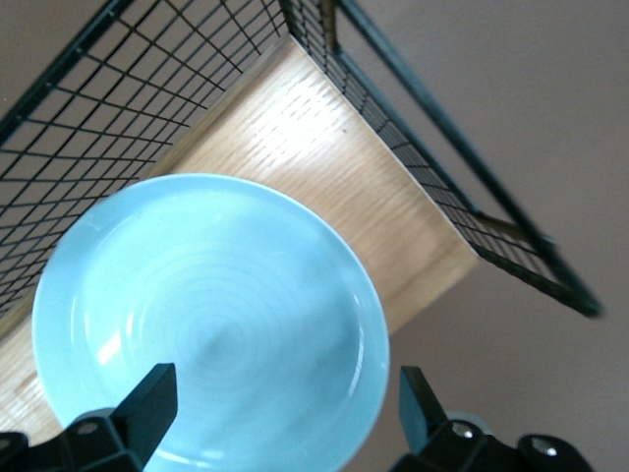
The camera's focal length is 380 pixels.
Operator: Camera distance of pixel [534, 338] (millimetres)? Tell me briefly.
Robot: Somewhere near 369 millimetres.
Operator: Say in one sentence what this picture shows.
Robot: A glossy light blue plate sits on a light wooden surface edged by black wire mesh, with your two black gripper fingers reaching in from the bottom.
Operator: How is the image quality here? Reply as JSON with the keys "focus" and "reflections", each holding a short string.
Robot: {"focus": "slightly soft", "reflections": "bright glints on the plate and a pale glare on the wood"}
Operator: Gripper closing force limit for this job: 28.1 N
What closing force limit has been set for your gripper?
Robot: Your gripper's closing force limit is 28.1 N.
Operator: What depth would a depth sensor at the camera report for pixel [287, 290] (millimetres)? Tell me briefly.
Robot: Approximately 195 millimetres.
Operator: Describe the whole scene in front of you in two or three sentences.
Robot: A round, shiny light blue plate rests on a pale wood-grained board, with black wire mesh panels along the board's far edges. Behind and around it is a plain brownish-grey surface. The black fingers of your gripper are visible at the bottom of the view, one on the left and one on the right.
